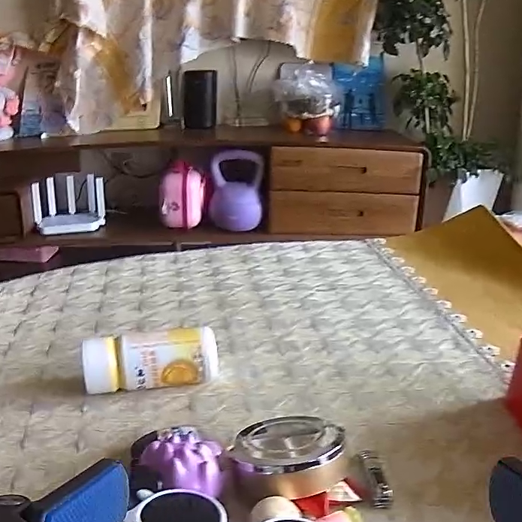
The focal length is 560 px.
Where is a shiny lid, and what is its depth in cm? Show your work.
Location: (288, 444)
Edges: (231, 448), (343, 439)
Apparent span = √((343 - 231)² + (448 - 439)²) = 112 px
Physical span ≈ 6.9 cm
Distance from the camera = focal length × physical span / apparent span = 560 × 6.9 / 112 = 34.5 cm
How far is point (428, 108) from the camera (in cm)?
183.9
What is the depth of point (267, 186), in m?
1.764
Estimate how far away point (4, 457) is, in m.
0.352
